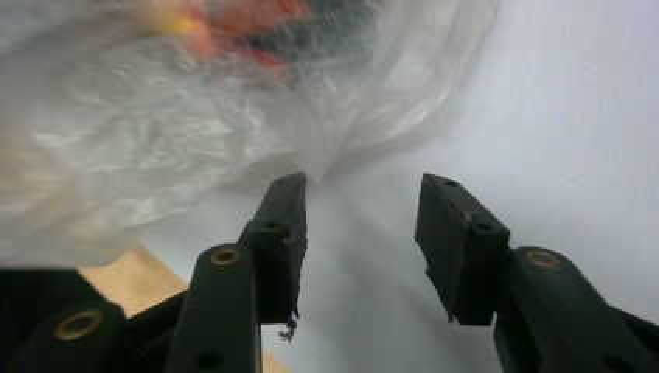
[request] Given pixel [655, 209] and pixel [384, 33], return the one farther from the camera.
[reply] pixel [384, 33]
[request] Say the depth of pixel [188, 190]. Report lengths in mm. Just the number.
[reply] 178
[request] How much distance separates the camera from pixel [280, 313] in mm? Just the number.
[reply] 78
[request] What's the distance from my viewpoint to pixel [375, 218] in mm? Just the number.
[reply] 157
